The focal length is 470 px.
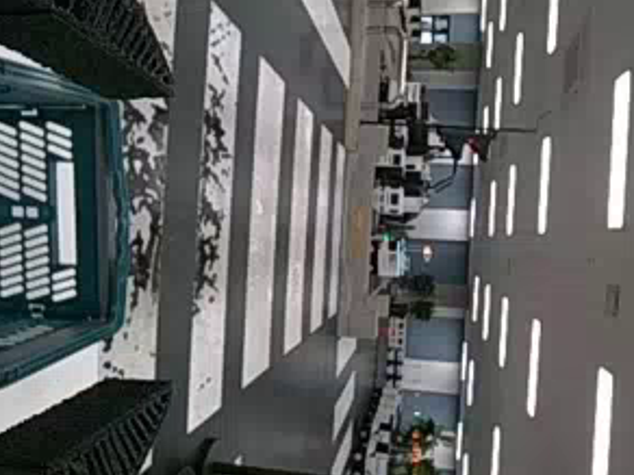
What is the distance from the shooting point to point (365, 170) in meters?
7.51

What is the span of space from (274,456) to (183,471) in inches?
72.45

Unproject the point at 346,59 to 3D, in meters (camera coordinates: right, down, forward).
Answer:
(0.387, -2.302, 6.063)

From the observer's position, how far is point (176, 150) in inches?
88.05

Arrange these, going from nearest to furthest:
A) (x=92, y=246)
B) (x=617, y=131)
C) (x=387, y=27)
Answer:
(x=92, y=246) < (x=617, y=131) < (x=387, y=27)

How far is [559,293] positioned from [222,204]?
411.5 centimetres

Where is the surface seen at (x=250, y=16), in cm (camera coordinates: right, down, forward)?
(-41.0, -139.3, 298.7)

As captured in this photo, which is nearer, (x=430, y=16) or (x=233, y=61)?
(x=233, y=61)

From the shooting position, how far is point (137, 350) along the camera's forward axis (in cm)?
203.2

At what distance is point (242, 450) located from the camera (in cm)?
328.6

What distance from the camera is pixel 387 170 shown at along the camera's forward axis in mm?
9142

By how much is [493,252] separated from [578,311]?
220.87 inches

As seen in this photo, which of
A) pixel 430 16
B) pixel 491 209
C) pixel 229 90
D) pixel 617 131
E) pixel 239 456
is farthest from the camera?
pixel 430 16

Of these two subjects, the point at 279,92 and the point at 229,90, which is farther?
the point at 279,92

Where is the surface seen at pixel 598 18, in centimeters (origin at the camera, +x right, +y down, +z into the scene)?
(274.2, -214.5, 436.8)

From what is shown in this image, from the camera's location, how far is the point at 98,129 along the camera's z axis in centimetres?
40.2

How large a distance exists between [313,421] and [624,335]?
3.42 metres

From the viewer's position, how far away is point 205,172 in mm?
2532

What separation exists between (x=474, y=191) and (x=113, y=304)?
1427.9 centimetres

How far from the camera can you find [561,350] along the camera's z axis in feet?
15.94

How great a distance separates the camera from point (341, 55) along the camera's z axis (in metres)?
5.75

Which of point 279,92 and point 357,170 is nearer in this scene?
point 279,92

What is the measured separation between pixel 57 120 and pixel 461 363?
1485.2 centimetres
